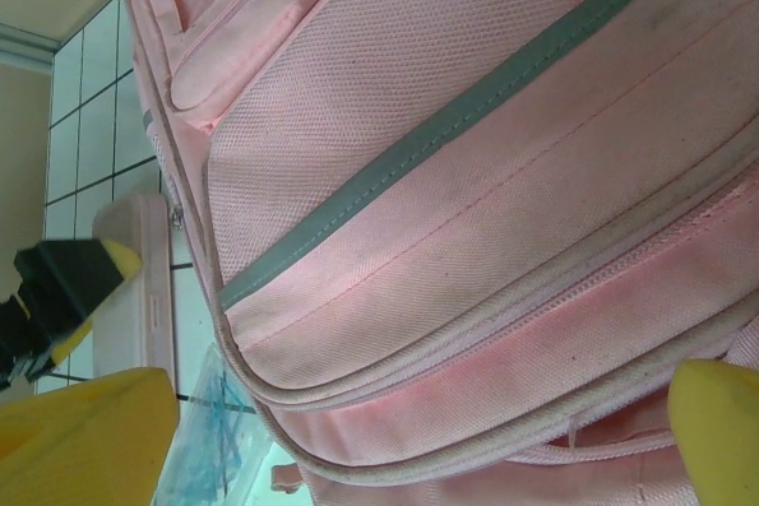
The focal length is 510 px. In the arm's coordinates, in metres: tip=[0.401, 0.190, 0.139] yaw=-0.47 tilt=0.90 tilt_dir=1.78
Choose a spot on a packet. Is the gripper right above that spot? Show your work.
Packet: at (217, 455)
Where the gripper would land: (555, 359)
Gap right in the image ≈ -0.283 m
Gap up in the image ≈ -0.085 m
Image right, in the arm's axes = (cos(yaw), sin(yaw)) = (cos(-0.47), sin(-0.47)) = (0.892, -0.453)
Image up, in the arm's axes = (-sin(yaw), cos(yaw)) = (0.453, 0.892)
Move = gap right × image right + gap up × image up = -0.283 × (0.892, -0.453) + (-0.085) × (0.453, 0.892) = (-0.291, 0.052) m
Goal = tip + move = (0.401, 0.190) + (-0.291, 0.052) = (0.110, 0.242) m
Distance to move = √((-0.291)² + 0.052²) = 0.296 m
Lined up (within 0.02 m)? 0.296 ≥ 0.02, so no
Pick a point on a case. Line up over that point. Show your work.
Case: at (134, 289)
Where the gripper would land: (555, 359)
Gap right in the image ≈ -0.361 m
Gap up in the image ≈ 0.031 m
Image right, in the arm's axes = (cos(yaw), sin(yaw)) = (cos(-0.47), sin(-0.47)) = (0.892, -0.453)
Image up, in the arm's axes = (-sin(yaw), cos(yaw)) = (0.453, 0.892)
Move = gap right × image right + gap up × image up = -0.361 × (0.892, -0.453) + 0.031 × (0.453, 0.892) = (-0.308, 0.191) m
Goal = tip + move = (0.401, 0.190) + (-0.308, 0.191) = (0.093, 0.381) m
Distance to move = √((-0.308)² + 0.191²) = 0.362 m
Lined up to begin with (within 0.02 m)? 0.362 ≥ 0.02, so no
